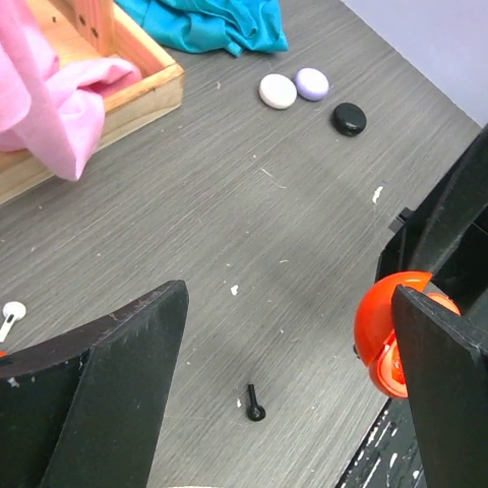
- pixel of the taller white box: no taller white box in this image
- white earbud (x, y): x=11, y=317
- forward fingertip travel left to the black earbud: 3 cm
